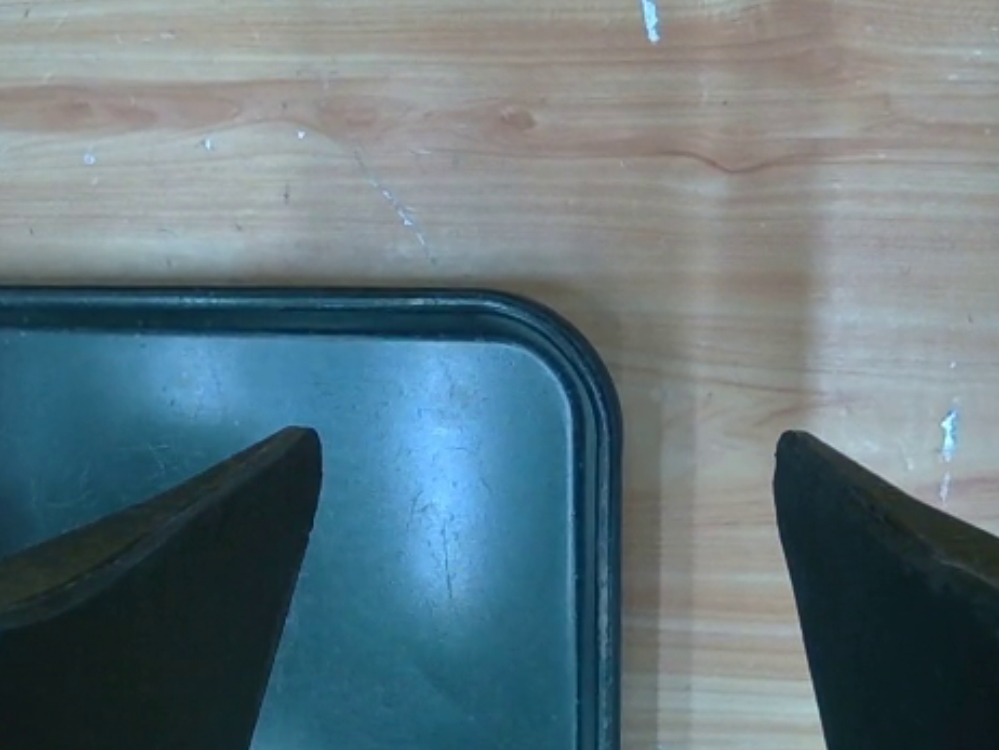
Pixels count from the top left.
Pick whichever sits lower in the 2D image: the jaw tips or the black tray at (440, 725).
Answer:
the black tray at (440, 725)
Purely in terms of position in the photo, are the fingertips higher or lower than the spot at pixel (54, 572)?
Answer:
higher
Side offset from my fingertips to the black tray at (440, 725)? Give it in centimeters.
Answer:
3.6 left
